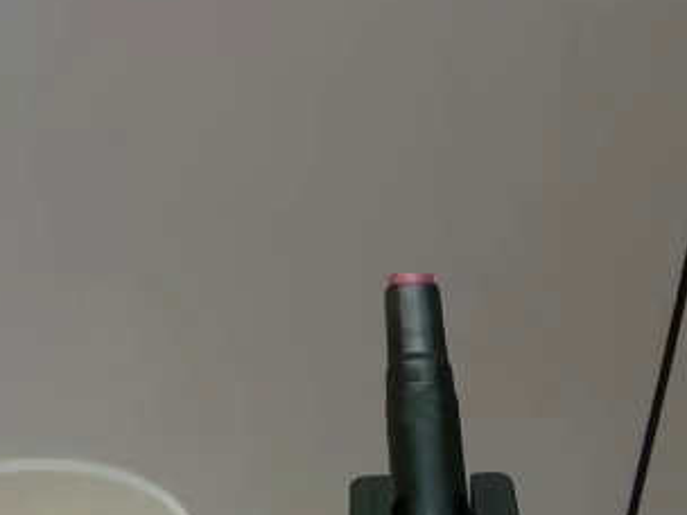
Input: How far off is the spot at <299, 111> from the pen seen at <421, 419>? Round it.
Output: 9 inches.
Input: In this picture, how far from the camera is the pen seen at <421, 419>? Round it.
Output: 6 inches.
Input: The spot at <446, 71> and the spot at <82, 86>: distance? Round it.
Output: 6 inches.
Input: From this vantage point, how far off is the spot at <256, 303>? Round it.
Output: 15 inches.
